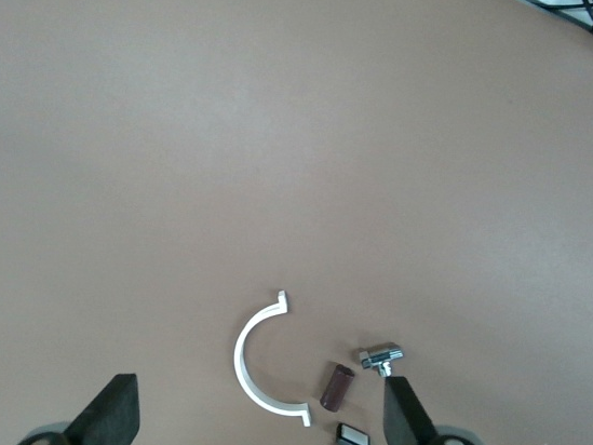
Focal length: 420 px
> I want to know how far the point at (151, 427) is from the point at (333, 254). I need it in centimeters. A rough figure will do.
39cm
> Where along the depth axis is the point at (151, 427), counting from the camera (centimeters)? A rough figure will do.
64cm
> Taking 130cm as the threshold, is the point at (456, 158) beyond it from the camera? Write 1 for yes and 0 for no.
0
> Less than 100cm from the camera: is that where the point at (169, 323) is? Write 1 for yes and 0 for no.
1
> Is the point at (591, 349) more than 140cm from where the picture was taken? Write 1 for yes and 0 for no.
0
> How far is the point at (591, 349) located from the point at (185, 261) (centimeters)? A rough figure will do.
59cm
